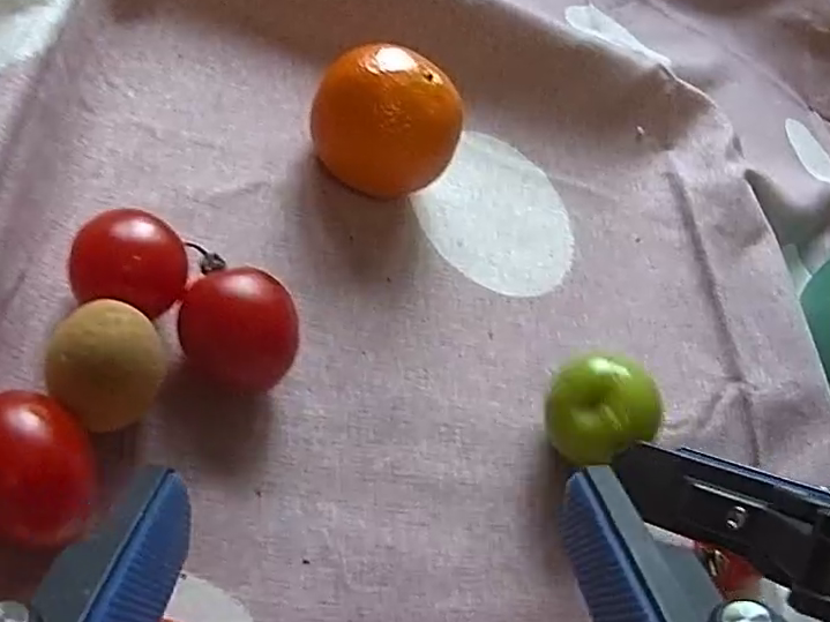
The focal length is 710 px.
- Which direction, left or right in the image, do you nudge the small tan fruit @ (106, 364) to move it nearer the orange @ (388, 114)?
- right
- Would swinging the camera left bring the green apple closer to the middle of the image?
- no
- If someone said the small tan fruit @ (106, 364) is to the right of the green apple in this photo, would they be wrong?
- yes
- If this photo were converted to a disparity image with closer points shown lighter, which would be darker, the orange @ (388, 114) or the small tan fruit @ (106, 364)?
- the orange
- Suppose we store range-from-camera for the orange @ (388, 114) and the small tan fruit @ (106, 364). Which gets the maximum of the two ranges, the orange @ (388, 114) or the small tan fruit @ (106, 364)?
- the orange
